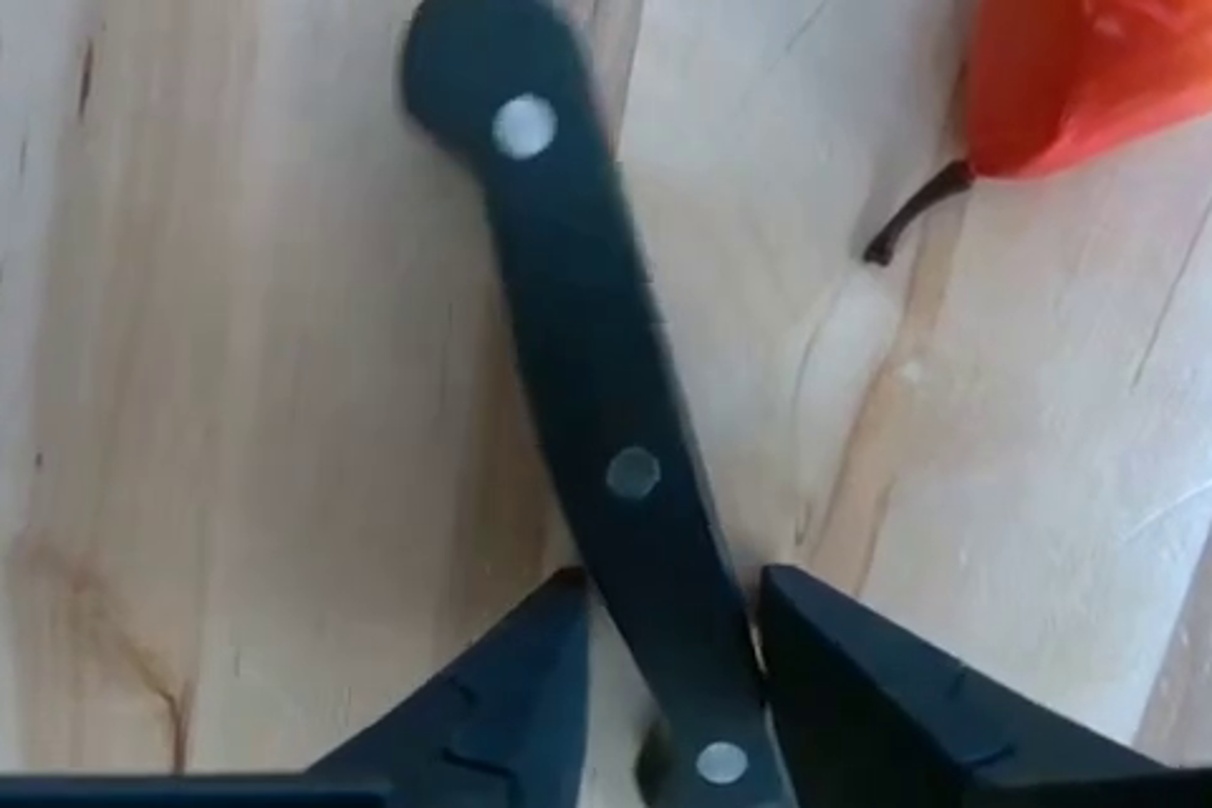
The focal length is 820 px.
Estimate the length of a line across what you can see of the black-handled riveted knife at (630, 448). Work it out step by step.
Real size ≈ 1.6 cm
Edges: (551, 474), (691, 430)
Size in pixels = sqrt((691 - 551)^2 + (474 - 430)^2) = 147 px
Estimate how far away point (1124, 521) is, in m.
0.107
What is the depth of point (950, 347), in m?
0.102
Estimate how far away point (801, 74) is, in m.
0.094
